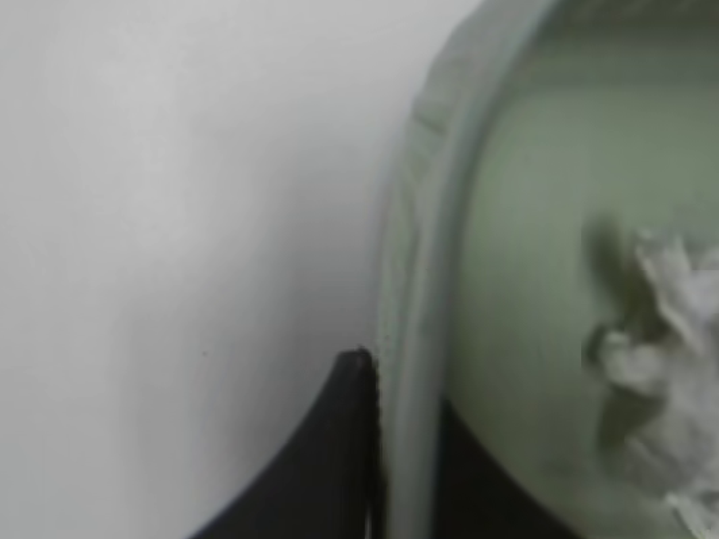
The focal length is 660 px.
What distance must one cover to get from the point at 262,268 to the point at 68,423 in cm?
7.8

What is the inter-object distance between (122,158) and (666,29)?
6.48 inches

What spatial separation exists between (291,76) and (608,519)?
16.8cm

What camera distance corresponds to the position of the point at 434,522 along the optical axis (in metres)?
0.072

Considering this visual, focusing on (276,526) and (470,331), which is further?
(470,331)

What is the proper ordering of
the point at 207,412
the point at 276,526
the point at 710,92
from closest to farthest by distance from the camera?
the point at 276,526 → the point at 710,92 → the point at 207,412

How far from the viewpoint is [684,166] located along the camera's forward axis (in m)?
0.193

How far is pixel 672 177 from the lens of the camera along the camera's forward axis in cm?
19.4

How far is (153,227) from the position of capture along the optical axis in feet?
0.686

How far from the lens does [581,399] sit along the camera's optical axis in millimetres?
204

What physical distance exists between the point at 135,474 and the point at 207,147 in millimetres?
109

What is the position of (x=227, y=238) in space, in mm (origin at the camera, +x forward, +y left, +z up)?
(214, 42, 10)

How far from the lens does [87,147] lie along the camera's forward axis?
0.661 ft

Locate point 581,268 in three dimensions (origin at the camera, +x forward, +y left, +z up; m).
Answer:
(0.198, -0.066, 0.000)

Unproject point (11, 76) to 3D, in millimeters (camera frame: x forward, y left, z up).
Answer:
(194, 102, 57)

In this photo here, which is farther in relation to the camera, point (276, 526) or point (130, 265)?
point (130, 265)

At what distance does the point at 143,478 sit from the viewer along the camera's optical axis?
22.4cm

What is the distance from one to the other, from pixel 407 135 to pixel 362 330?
6.7 cm

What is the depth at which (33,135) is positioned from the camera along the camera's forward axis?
0.651 ft

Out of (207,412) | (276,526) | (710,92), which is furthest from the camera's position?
(207,412)

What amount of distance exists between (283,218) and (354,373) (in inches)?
4.53

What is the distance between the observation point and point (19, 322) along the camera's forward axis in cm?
20.8

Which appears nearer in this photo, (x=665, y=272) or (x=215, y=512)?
(x=665, y=272)
